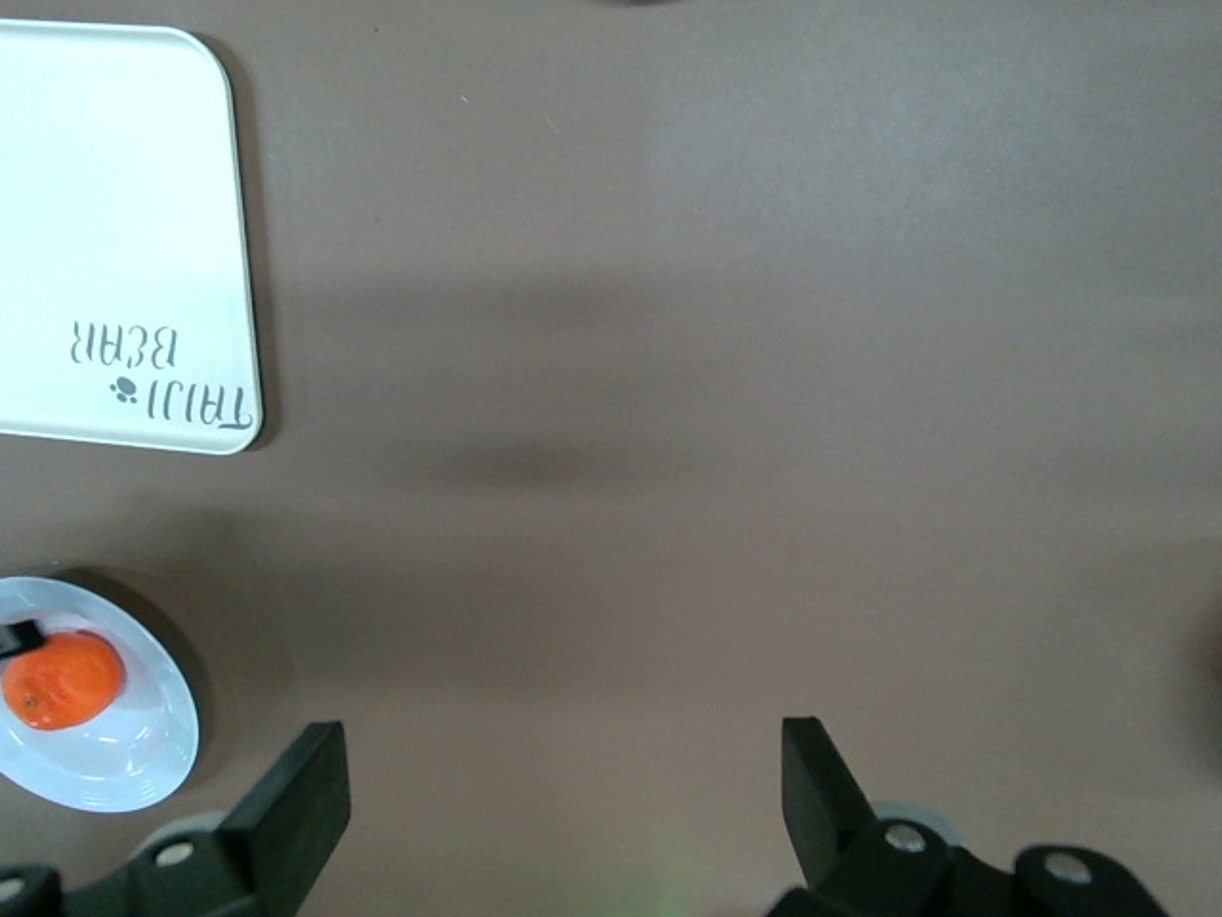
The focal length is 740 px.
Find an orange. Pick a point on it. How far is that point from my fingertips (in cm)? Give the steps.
Where the fingertips would meet: pixel (567, 730), depth ≈ 16.4 cm
Orange: pixel (62, 682), depth ≈ 55.0 cm
Forward = object depth - fingertip depth = 55.0 - 16.4 = 38.6 cm
Right of the fingertips ≈ -40.5 cm
Down from the fingertips ≈ 10.7 cm
Distance = √(forward² + right² + down²) = √(38.6² + (-40.5)² + 10.7²) = 57.0 cm
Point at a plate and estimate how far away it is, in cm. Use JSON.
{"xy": [125, 759], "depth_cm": 60.7}
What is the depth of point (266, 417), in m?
0.515
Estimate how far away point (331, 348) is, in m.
0.492
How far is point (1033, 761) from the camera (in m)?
0.520
